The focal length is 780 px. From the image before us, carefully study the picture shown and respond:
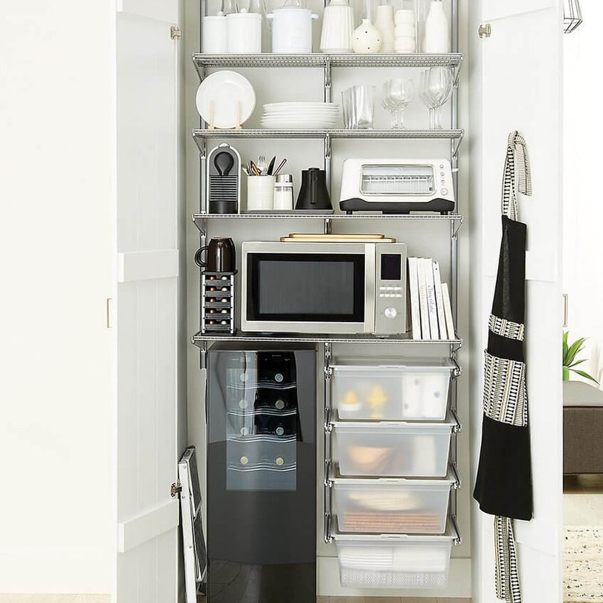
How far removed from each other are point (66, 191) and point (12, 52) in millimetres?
560

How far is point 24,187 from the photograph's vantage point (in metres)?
2.94

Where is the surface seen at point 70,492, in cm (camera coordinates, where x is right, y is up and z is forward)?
(-88, -73, 299)

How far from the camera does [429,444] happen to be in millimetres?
2710

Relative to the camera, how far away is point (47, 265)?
2.97m

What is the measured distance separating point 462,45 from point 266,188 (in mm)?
918

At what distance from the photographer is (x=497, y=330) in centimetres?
249

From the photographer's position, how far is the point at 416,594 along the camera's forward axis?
296 cm

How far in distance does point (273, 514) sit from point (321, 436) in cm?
37

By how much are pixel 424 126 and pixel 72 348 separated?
1569 mm

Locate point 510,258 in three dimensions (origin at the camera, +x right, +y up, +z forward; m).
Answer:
(0.66, 0.14, 2.47)

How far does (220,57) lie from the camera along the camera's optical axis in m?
2.69

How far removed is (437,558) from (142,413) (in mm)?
1138

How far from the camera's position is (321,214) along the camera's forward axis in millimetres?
2693

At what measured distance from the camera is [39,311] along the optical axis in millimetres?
2970

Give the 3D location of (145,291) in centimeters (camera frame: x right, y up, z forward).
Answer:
(-51, 3, 256)

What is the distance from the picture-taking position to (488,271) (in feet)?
8.63

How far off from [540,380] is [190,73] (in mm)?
1671
